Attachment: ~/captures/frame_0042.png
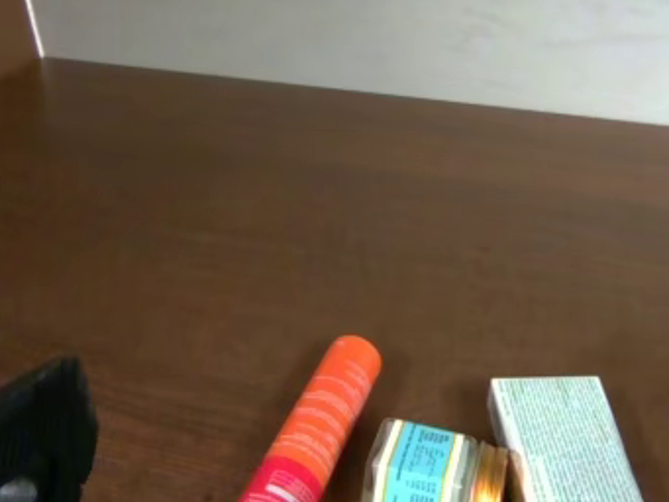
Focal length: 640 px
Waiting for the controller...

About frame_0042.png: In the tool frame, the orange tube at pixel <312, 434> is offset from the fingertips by 3.9 cm to the left, 14.3 cm down and 11.4 cm forward.
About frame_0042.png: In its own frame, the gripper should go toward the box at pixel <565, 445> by 6.5 cm to the right and 14.7 cm down.
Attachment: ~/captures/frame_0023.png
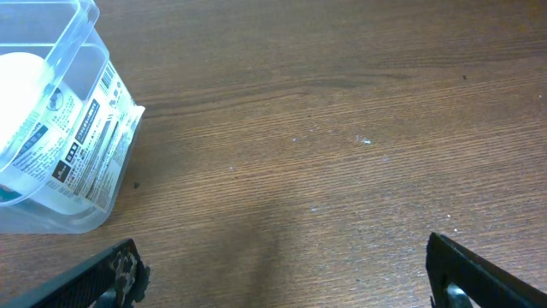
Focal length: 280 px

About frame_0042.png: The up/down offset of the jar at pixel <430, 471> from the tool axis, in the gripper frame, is 13.7 cm down.
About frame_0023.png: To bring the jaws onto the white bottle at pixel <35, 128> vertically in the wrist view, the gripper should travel 2.6 cm up.
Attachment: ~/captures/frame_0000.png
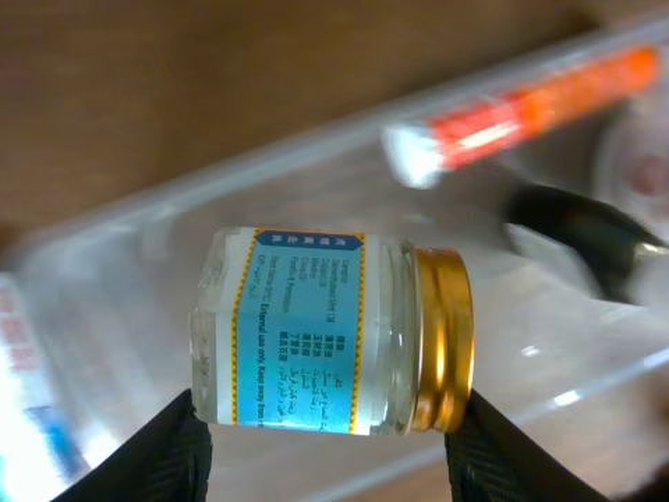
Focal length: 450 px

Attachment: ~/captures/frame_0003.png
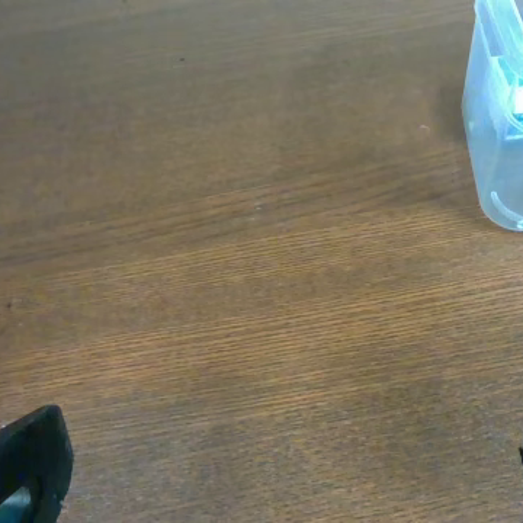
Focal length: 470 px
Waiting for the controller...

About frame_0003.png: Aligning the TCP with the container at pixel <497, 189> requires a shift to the right.
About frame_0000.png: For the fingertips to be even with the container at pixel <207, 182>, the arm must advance 15.4 cm.
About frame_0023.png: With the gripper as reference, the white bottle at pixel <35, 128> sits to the left.
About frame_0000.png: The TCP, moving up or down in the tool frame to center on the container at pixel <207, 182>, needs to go 0.2 cm up.
